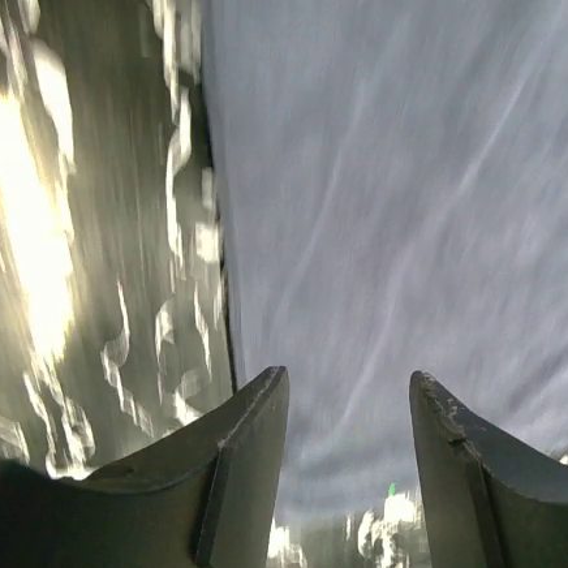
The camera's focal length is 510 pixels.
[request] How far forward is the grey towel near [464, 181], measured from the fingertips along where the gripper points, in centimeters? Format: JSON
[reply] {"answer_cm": 13.7}
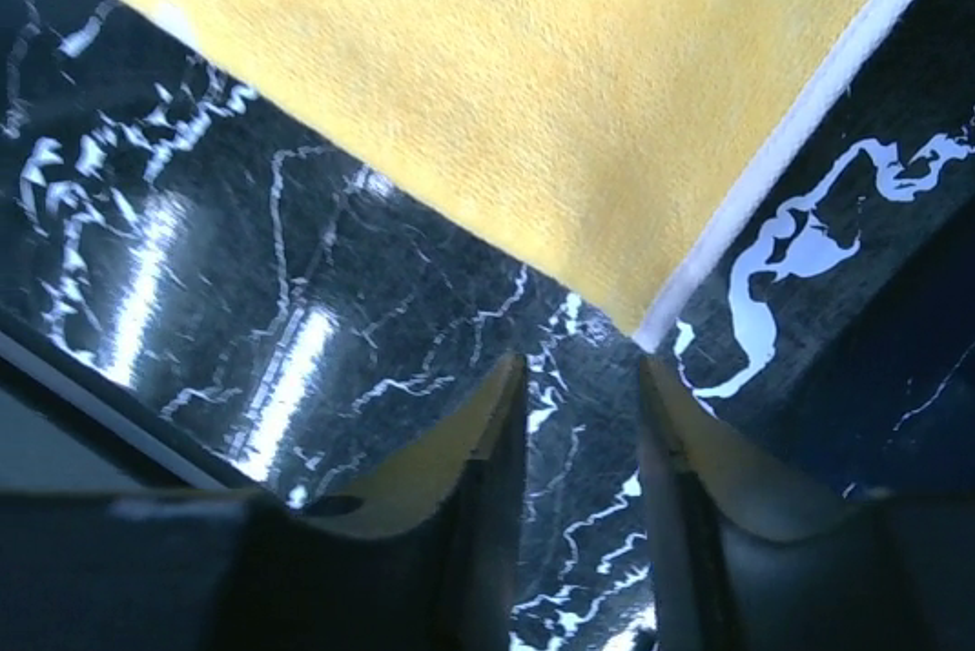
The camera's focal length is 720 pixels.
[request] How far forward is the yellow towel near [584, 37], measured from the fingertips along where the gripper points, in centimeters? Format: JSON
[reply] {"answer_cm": 6.7}
